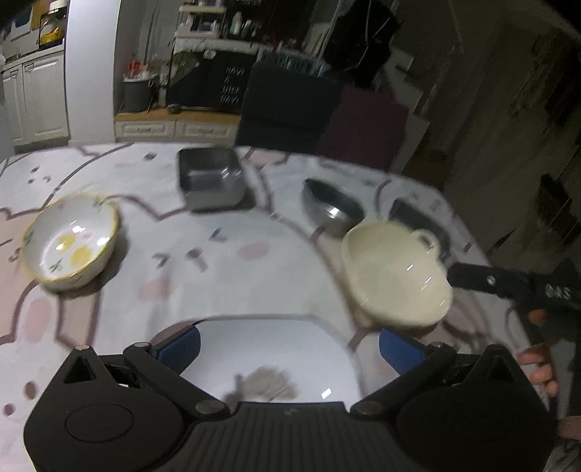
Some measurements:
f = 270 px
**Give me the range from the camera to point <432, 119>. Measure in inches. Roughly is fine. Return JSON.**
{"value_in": 92}

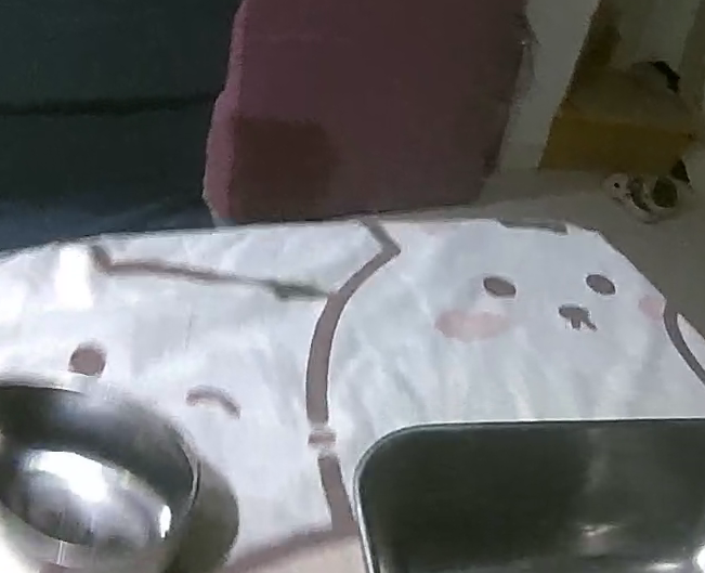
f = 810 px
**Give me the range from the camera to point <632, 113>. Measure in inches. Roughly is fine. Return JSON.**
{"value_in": 105}

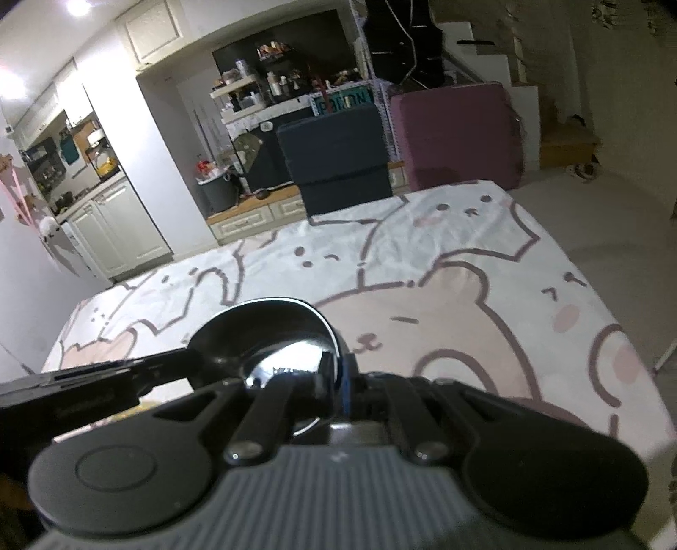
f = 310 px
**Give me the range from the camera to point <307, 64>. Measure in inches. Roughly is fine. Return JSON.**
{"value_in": 69}

